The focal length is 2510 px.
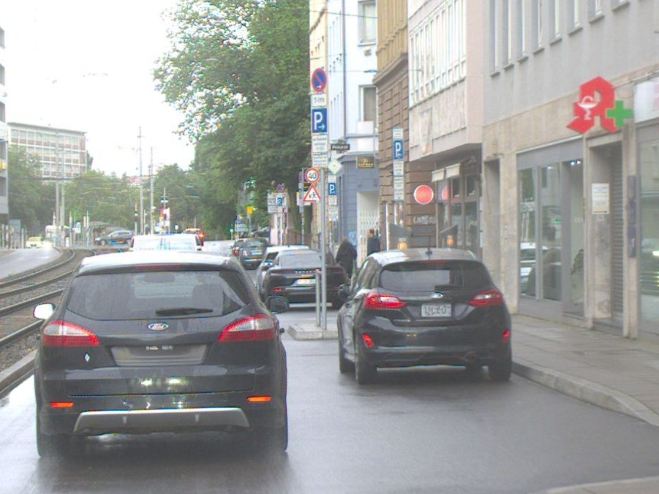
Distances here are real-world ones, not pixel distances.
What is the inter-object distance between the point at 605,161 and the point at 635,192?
4.66m

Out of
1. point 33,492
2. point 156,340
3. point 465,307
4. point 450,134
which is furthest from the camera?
point 450,134

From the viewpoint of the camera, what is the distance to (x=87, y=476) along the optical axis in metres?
16.6

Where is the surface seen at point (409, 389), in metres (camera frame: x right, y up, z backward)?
(0.81, -1.44, -25.55)

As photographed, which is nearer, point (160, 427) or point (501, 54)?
point (160, 427)

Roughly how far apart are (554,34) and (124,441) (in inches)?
1127

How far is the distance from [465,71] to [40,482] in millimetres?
41870

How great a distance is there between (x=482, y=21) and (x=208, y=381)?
36914 millimetres

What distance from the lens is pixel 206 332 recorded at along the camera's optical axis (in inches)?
658

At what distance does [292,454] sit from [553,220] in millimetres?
29539

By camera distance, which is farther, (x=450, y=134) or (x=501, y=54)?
(x=450, y=134)

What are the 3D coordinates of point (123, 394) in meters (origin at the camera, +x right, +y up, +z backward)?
(-1.38, -0.99, -16.79)

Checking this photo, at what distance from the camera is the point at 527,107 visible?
48.1 meters

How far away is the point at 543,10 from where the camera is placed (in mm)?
45966

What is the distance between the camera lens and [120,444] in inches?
651

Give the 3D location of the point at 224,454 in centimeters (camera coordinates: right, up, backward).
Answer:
(-72, -142, -1724)

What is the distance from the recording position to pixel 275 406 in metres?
16.7

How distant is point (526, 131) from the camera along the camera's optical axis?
48.0 meters

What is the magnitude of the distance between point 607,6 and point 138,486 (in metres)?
23.0

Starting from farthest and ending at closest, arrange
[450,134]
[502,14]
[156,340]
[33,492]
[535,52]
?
[450,134], [502,14], [535,52], [156,340], [33,492]

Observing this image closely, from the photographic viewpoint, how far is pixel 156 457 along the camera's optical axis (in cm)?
1682

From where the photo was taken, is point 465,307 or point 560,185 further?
point 560,185

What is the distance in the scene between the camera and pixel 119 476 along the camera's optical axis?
16.3 m
